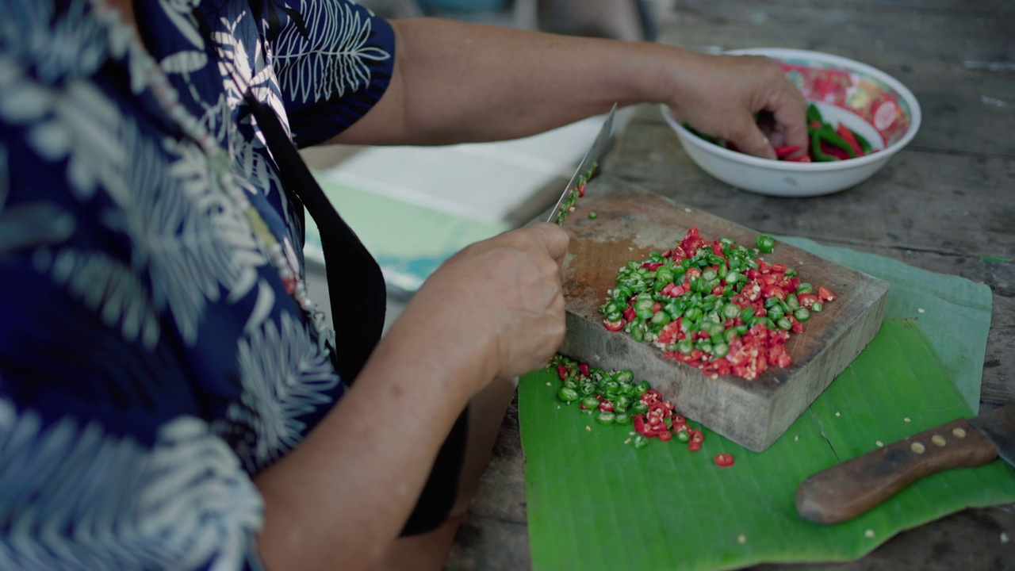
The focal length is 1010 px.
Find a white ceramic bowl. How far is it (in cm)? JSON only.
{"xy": [836, 105], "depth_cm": 100.9}
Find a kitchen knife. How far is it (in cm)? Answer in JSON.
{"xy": [584, 170], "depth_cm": 84.3}
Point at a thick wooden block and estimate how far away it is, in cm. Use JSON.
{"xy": [685, 382], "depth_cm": 69.7}
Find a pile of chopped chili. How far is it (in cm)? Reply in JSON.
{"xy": [714, 304], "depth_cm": 70.8}
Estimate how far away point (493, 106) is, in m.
0.942
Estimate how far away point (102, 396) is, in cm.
50.3
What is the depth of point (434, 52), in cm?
90.7
